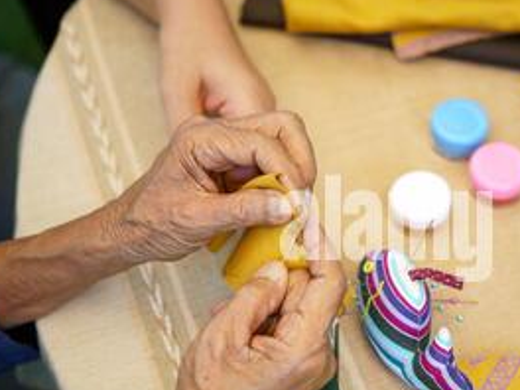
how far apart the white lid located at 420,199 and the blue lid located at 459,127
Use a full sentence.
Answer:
The distance of the white lid located at 420,199 from the blue lid located at 459,127 is about 2.4 in.
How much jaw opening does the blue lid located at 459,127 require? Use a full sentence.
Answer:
For the blue lid located at 459,127, the width is 1.4 in.
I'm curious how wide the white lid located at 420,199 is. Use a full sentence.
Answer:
The true width of the white lid located at 420,199 is 1.4 in.
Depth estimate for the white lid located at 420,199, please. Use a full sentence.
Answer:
From the look of it, the white lid located at 420,199 is 33.5 in from the camera.
